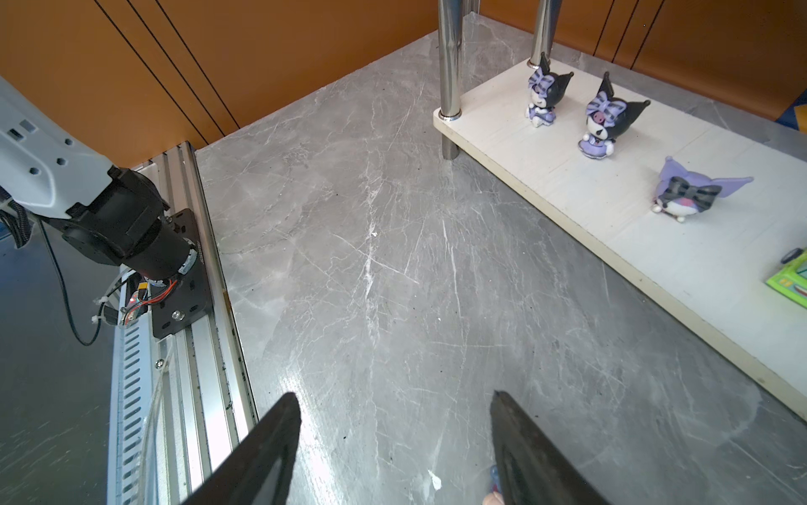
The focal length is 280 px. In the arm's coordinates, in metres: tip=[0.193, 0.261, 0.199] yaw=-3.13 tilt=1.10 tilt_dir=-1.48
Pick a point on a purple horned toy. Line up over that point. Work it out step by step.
Purple horned toy: pixel (547, 85)
Where the gripper would land: (430, 445)
Error right in the image ≈ 0.151 m
Error up in the image ≈ 0.291 m
Image right, in the arm's axes = (cos(yaw), sin(yaw)) = (cos(-3.13), sin(-3.13)) = (-1.000, -0.012)
Image up, in the arm's axes = (-sin(yaw), cos(yaw)) = (0.012, -1.000)
Move = error right × image right + error up × image up = 0.151 × (-1.000, -0.012) + 0.291 × (0.012, -1.000) = (-0.148, -0.293) m
Target = tip + move = (0.193, 0.261) + (-0.148, -0.293) = (0.045, -0.032) m
Length of the move = √((-0.148)² + (-0.293)²) = 0.328 m
Lined up before the move (within 0.02 m)? 0.328 ≥ 0.02, so no
